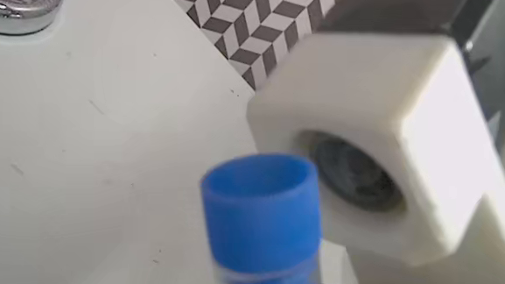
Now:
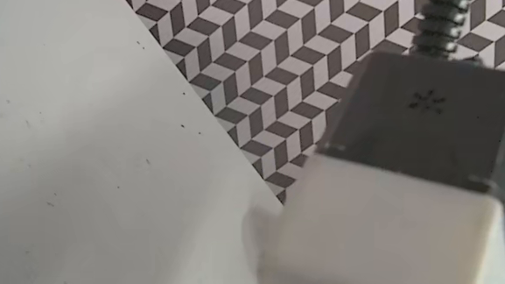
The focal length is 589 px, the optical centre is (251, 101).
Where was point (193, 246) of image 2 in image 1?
out of view
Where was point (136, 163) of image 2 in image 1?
hidden
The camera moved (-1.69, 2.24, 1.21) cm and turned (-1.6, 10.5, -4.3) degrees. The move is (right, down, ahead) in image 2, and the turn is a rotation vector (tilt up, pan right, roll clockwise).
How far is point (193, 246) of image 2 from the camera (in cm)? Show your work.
Same point in image 1: out of view, so can't triangulate
Depth ~ 47.8 cm
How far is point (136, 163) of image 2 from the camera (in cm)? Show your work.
Same point in image 1: hidden, so can't triangulate
Depth ~ 47.5 cm
